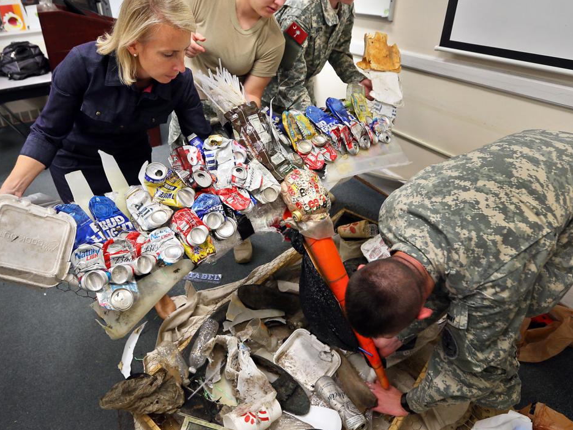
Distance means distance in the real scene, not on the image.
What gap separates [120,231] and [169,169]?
31cm

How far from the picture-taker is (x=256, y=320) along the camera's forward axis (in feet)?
5.38

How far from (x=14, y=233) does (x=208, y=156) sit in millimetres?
679

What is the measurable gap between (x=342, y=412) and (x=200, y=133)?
3.96 feet

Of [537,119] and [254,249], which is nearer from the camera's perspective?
[537,119]

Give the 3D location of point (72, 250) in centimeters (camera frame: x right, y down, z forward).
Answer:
(-65, 11, 116)

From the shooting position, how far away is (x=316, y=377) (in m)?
1.51

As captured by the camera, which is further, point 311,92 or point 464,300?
point 311,92

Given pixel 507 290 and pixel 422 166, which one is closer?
pixel 507 290

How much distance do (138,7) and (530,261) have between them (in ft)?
4.41

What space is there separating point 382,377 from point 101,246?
110 cm

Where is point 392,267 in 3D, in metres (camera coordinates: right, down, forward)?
(0.28, 0.14, 1.03)

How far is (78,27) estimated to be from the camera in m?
2.88

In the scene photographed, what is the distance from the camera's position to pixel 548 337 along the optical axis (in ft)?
6.40

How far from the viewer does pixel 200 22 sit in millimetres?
1759

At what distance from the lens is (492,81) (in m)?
2.19

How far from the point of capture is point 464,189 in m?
1.19

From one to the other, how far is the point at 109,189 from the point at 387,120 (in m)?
1.41

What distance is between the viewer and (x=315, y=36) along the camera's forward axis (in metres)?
2.08

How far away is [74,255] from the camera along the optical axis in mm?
1158

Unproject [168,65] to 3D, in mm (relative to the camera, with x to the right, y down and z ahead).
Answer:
(-389, -489, 1243)

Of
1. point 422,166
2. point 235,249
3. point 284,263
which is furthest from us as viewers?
point 422,166

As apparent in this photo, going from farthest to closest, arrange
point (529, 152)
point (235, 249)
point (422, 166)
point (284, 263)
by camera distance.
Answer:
1. point (422, 166)
2. point (235, 249)
3. point (284, 263)
4. point (529, 152)
